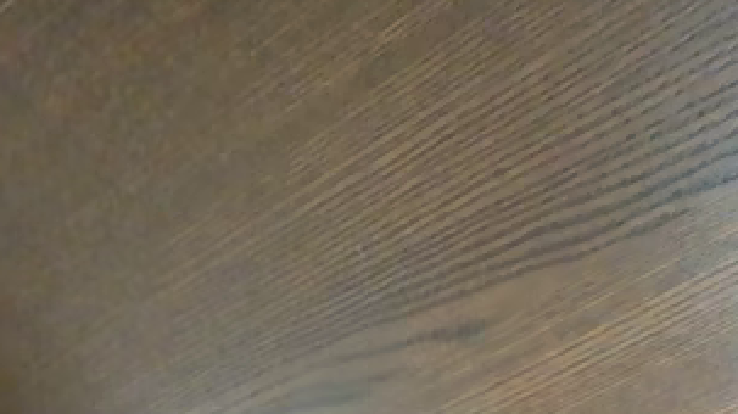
[request] Depth reading at pixel 125,256?
[reply] Approximately 0.283 m
[request] From where this photo was taken, how far away is pixel 583,407?
[reply] Approximately 0.268 m
[request] Pixel 395,390 vs pixel 264,6, which is nearer the lens?
[reply] Pixel 264,6
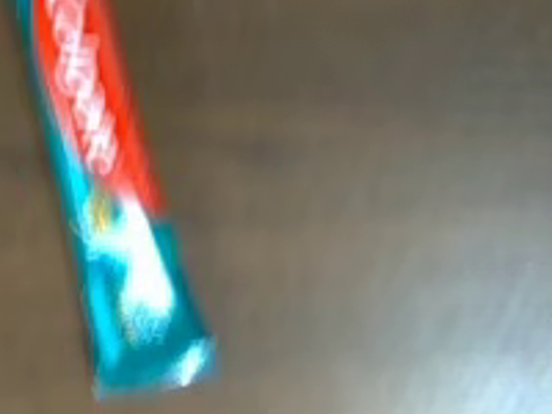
[request] Depth reading at pixel 45,158?
[reply] Approximately 0.239 m
[request] From where this photo was taken, how far away is pixel 277,109?
[reply] Approximately 0.241 m
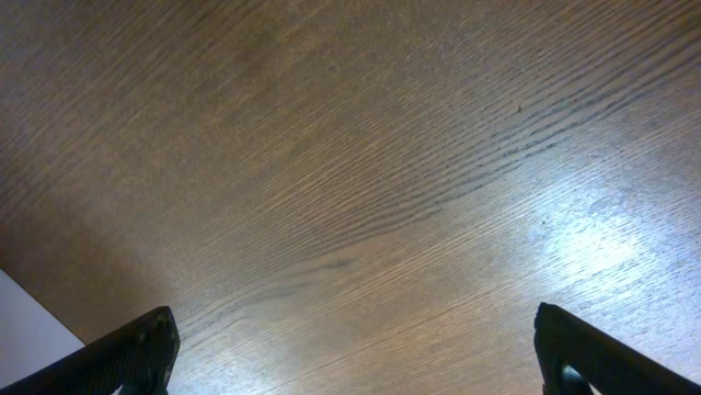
[request] Depth reading at pixel 428,372?
[reply] Approximately 0.296 m
[request] From where this photo was taken, how far away is pixel 221,70?
[reply] Approximately 0.225 m
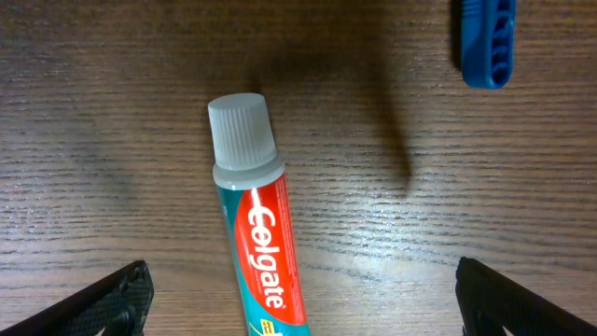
[request] Depth reading at pixel 203,273?
[reply] Approximately 0.128 m
[request] From where this photo was taken, how far away is pixel 201,208?
[reply] Approximately 0.115 m
